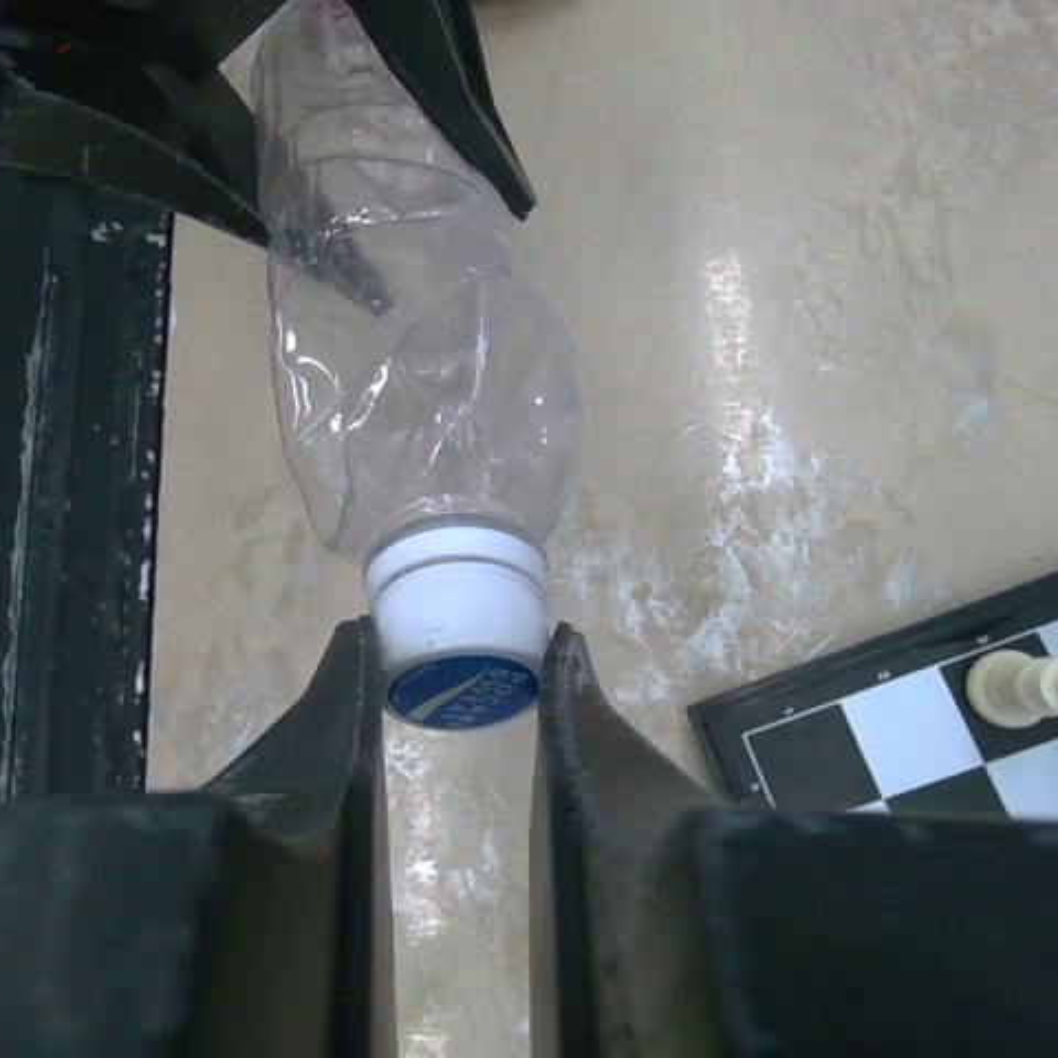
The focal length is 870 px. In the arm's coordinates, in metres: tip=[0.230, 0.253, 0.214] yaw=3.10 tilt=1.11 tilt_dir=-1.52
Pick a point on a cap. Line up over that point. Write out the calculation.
Cap: pixel (455, 594)
Spot straight below the gripper: (467, 646)
Offset right in the image ≈ 0.002 m
Offset up in the image ≈ 0.007 m
Image right, in the arm's axes = (cos(yaw), sin(yaw)) = (cos(3.10), sin(3.10)) = (-0.999, 0.042)
Image up, in the arm's axes = (-sin(yaw), cos(yaw)) = (-0.042, -0.999)
Move = offset right · image right + offset up · image up = 0.002 · (-0.999, 0.042) + 0.007 · (-0.042, -0.999) = (-0.002, -0.007) m
Goal = tip + move = (0.230, 0.253) + (-0.002, -0.007) = (0.228, 0.246) m
Length of the move = √((-0.002)² + (-0.007)²) = 0.007 m
Lined up before moving (within 0.02 m)? 0.007 < 0.02, so yes
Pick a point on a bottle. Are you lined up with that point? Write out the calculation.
Bottle: pixel (426, 380)
Spot straight below the gripper: (467, 646)
Offset right in the image ≈ -0.006 m
Offset up in the image ≈ 0.047 m
Image right, in the arm's axes = (cos(yaw), sin(yaw)) = (cos(3.10), sin(3.10)) = (-0.999, 0.042)
Image up, in the arm's axes = (-sin(yaw), cos(yaw)) = (-0.042, -0.999)
Move = offset right · image right + offset up · image up = -0.006 · (-0.999, 0.042) + 0.047 · (-0.042, -0.999) = (0.004, -0.047) m
Goal = tip + move = (0.230, 0.253) + (0.004, -0.047) = (0.234, 0.206) m
Length of the move = √(0.004² + (-0.047)²) = 0.047 m
Lined up (within 0.02 m)? 0.047 ≥ 0.02, so no
